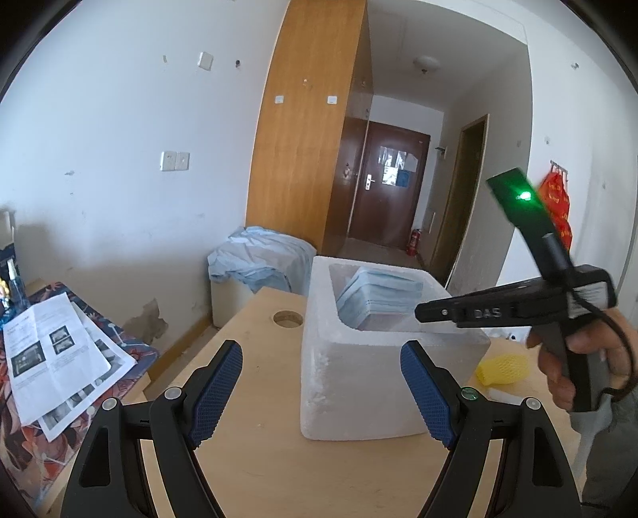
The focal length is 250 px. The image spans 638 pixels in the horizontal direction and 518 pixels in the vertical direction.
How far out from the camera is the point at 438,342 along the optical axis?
0.599ft

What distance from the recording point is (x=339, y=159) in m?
1.52

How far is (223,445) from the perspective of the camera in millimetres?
204

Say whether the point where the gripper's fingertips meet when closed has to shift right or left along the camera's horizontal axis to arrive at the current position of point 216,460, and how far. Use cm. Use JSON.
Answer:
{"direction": "left", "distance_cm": 10.8}

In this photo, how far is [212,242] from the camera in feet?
4.31

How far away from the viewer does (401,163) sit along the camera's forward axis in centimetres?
341.6

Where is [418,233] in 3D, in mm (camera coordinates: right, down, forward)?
(1553, -688, 3627)

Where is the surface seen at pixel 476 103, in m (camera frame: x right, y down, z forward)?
(1.676, -1.868, 1.728)

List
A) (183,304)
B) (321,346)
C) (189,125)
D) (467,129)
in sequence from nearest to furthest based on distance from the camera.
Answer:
(321,346), (189,125), (183,304), (467,129)

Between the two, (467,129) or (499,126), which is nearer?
(499,126)

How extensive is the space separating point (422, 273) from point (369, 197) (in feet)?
12.07

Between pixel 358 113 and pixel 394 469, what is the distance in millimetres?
2386

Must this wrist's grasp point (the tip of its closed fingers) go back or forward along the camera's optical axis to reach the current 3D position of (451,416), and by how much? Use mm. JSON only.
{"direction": "back", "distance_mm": 70}

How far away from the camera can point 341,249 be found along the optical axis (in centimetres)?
335.7

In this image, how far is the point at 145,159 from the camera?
672mm

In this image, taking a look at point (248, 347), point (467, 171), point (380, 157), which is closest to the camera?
point (248, 347)

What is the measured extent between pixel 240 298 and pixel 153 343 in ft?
1.77

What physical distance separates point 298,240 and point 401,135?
9.677ft

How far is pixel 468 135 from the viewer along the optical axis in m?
2.08

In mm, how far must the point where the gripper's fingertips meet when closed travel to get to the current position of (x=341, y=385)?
83

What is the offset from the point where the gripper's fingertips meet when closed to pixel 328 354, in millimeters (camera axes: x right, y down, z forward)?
(6, 22, 45)

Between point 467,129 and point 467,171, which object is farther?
point 467,171

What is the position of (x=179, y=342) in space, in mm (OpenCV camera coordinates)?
(-768, 354, 1147)

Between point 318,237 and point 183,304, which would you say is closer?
point 183,304

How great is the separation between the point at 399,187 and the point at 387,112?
1.26m

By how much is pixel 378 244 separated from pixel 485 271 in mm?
2455

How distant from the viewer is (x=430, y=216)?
3.22 m
